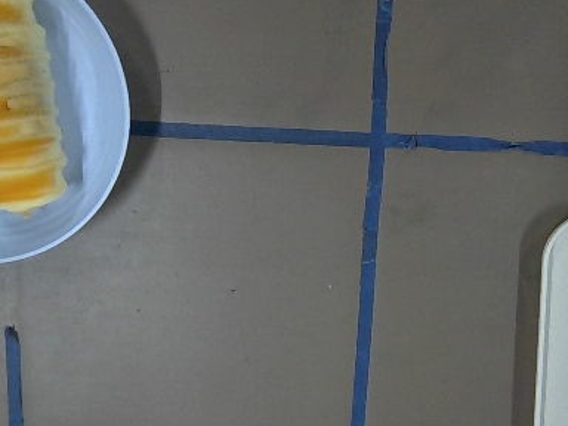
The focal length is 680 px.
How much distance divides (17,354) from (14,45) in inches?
8.51

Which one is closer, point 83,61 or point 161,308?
point 83,61

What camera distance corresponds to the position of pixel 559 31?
432 millimetres

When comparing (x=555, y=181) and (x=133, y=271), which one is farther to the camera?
(x=133, y=271)

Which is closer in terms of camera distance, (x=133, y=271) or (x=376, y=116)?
(x=376, y=116)

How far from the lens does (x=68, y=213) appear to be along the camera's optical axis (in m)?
0.465

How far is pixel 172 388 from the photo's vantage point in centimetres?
49.8

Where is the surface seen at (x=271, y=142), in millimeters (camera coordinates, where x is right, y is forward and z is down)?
(-8, 459, -47)

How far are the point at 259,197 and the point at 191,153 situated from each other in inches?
2.13

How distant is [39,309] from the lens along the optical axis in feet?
1.615

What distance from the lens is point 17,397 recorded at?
19.90 inches

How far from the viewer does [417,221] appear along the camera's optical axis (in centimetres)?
46.3

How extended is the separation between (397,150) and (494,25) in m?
0.102

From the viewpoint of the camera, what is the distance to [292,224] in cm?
46.9

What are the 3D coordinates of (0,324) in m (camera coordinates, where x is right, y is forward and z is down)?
(-0.197, 0.496, 0.078)

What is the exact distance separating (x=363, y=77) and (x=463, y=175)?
94 millimetres

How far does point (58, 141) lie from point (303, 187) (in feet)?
0.522

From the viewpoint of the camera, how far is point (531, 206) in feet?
1.495

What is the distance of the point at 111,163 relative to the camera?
0.450 metres

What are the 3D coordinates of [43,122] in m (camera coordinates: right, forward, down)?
(-0.147, 0.434, -0.056)

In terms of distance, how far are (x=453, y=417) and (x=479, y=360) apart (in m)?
0.048
